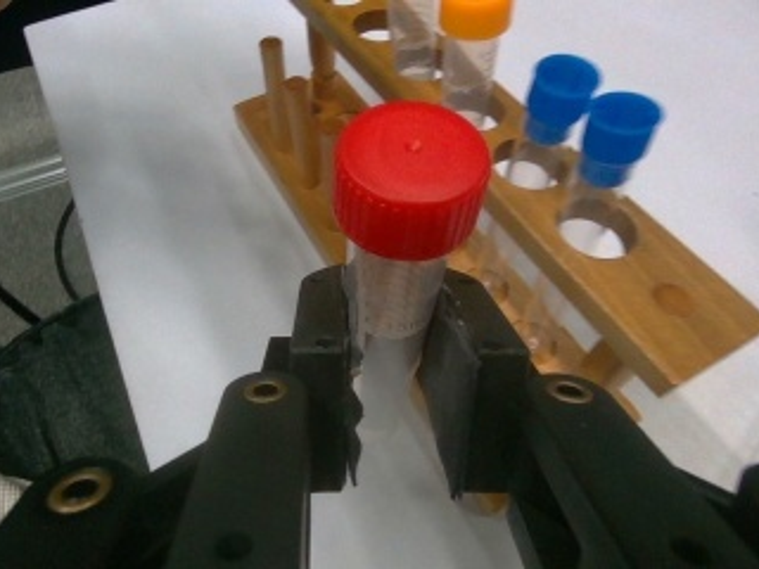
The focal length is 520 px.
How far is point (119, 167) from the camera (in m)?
0.288
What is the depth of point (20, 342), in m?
0.309
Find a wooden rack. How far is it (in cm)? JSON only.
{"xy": [670, 316], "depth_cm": 13.1}
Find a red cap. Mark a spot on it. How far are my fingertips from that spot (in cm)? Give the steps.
Where the fingertips would meet: pixel (376, 314), depth ≈ 11.2 cm
Red cap: pixel (411, 167), depth ≈ 5.4 cm
Forward = object depth − fingertip depth = 5.4 − 11.2 = -5.8 cm
Right of the fingertips ≈ -0.1 cm
Down from the fingertips ≈ -1.9 cm
Distance = √(forward² + right² + down²) = √((-5.8)² + (-0.1)² + (-1.9)²) = 6.1 cm
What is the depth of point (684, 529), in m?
0.047
